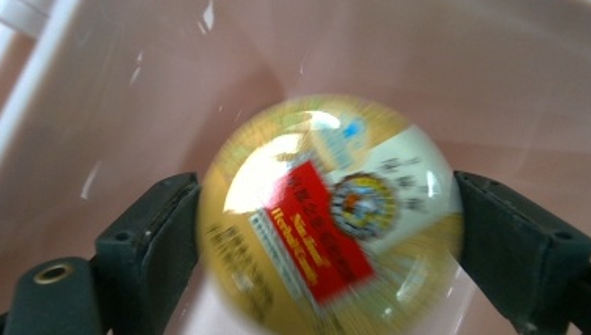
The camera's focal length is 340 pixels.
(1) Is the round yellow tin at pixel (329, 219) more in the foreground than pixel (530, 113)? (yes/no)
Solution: Yes.
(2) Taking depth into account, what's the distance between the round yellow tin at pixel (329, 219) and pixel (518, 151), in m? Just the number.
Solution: 0.153
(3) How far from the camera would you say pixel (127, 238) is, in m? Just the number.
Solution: 0.066
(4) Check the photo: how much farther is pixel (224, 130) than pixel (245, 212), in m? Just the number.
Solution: 0.107
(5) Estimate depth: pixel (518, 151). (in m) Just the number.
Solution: 0.183
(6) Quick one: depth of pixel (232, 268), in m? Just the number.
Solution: 0.082
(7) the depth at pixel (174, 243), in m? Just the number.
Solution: 0.077
